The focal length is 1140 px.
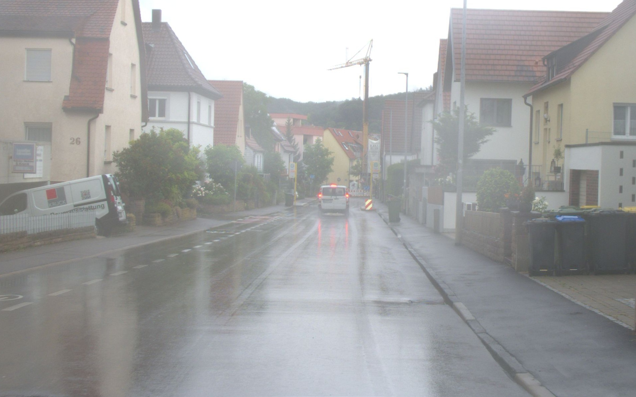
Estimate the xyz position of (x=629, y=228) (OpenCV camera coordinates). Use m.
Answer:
(5.07, 0.49, 18.64)

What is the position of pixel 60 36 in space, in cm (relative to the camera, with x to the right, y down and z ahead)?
(-951, -597, 4225)

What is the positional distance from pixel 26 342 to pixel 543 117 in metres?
23.6

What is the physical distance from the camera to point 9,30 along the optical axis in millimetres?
42205

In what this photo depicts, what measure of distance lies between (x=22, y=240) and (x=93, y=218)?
6.47 meters

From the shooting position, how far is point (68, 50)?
42300mm

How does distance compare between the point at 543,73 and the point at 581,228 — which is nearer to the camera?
the point at 581,228

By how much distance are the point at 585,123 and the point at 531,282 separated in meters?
24.0

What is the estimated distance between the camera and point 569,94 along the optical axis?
4327 cm

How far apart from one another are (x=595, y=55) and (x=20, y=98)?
69.0ft

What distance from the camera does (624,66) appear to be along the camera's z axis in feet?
133

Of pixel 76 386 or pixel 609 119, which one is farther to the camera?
pixel 609 119

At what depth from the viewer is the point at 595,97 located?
1596 inches

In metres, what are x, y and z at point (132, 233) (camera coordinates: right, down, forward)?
(-5.52, 1.02, 34.06)

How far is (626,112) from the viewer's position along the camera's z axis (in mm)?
40750

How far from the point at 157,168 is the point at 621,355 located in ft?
113

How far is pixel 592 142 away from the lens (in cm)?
4057

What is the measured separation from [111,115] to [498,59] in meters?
20.8

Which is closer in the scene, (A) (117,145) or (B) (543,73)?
(A) (117,145)

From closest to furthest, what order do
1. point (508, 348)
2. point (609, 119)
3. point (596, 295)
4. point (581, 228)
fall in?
point (508, 348) → point (596, 295) → point (581, 228) → point (609, 119)

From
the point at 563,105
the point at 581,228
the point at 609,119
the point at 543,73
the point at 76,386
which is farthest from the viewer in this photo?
the point at 543,73

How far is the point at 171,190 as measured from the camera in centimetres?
4373

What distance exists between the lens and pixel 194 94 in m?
65.8
